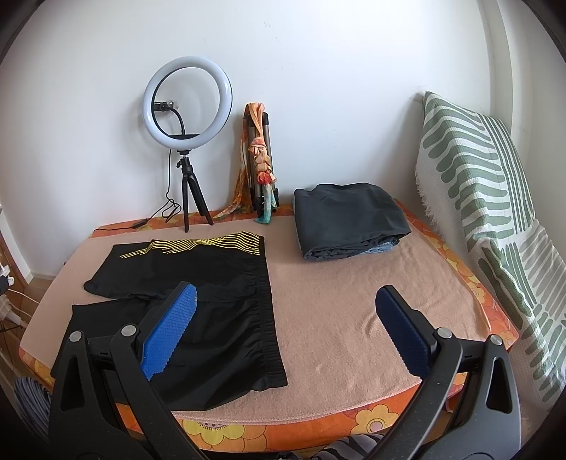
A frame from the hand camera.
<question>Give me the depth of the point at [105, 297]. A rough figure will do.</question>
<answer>Roughly 36cm</answer>
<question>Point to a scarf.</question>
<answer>[262, 159]</answer>
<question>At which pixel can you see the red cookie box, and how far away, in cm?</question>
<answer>Not found</answer>
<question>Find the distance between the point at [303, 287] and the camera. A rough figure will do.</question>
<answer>Roughly 41cm</answer>
